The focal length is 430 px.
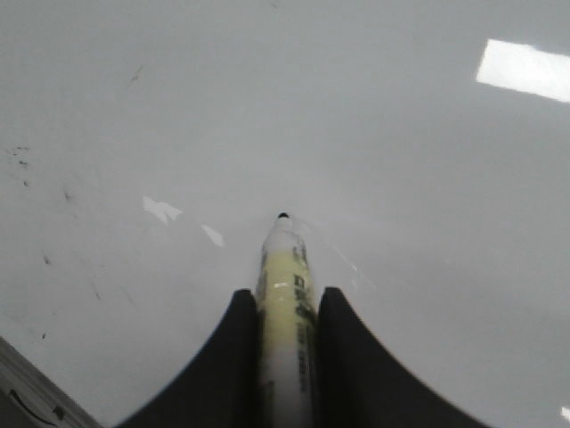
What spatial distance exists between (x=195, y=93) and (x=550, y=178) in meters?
0.150

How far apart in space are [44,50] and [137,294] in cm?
15.0

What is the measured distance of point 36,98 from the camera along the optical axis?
242mm

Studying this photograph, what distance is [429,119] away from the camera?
6.50 inches

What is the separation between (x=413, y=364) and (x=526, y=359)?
3.6 cm

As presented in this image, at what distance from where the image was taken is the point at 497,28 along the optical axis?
0.527ft

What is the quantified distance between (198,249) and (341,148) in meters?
0.077

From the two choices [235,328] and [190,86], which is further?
[190,86]

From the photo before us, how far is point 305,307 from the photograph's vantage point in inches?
4.45

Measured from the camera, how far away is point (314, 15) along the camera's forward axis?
18.8 centimetres

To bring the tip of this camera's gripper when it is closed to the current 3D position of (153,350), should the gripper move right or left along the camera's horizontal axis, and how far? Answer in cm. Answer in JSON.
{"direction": "left", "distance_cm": 6.1}

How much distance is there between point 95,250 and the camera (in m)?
0.213

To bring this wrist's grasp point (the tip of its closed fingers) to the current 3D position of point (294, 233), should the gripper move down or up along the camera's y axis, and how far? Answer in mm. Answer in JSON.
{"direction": "up", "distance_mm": 20}

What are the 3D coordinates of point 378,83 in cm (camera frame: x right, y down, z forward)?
(3.5, -4.8, 17.4)

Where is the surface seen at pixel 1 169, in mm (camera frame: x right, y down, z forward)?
(-160, -19, 245)

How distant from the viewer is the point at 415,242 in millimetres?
162

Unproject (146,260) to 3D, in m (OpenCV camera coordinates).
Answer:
(-0.066, 0.026, 0.202)

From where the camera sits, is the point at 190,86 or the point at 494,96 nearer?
the point at 494,96

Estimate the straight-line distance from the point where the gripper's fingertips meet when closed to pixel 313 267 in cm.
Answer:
5.8

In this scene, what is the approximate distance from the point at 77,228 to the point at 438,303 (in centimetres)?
17.2

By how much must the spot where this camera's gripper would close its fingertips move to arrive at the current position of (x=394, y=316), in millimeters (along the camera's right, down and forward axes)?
(38, 9, 43)

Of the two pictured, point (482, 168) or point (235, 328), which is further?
point (482, 168)

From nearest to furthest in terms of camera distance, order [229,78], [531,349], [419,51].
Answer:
[531,349], [419,51], [229,78]

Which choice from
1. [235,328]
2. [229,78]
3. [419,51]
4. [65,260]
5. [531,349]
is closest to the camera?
[235,328]

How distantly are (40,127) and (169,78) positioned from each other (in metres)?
0.084

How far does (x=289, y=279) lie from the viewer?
122mm

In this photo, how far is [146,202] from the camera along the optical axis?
0.207m
